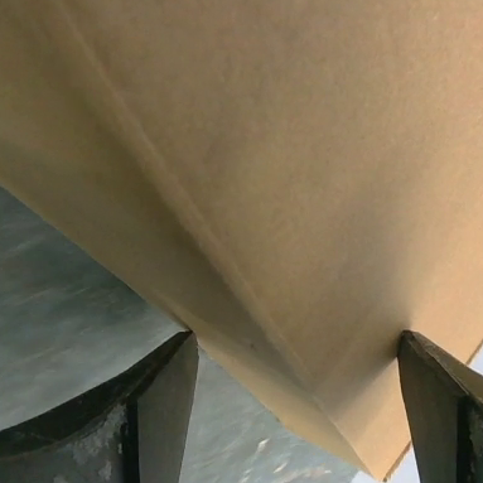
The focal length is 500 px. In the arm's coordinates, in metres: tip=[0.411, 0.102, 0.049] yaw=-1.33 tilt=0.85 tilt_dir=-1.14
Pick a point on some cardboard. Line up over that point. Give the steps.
Cardboard: pixel (320, 168)
Where the gripper would land: (295, 342)
Gap right in the image ≈ -0.013 m (measured parallel to the ground, though from here the point appears right of the landing spot)
Gap up in the image ≈ 0.071 m
Image right, in the arm's axes = (cos(yaw), sin(yaw)) = (cos(-1.33), sin(-1.33)) = (0.238, -0.971)
Image up, in the arm's axes = (-sin(yaw), cos(yaw)) = (0.971, 0.238)
Move = gap right · image right + gap up · image up = -0.013 · (0.238, -0.971) + 0.071 · (0.971, 0.238) = (0.066, 0.030) m
Target = tip + move = (0.411, 0.102) + (0.066, 0.030) = (0.477, 0.132) m
Distance to move = √(0.066² + 0.030²) = 0.072 m
Lined up to begin with (within 0.02 m)? 0.072 ≥ 0.02, so no
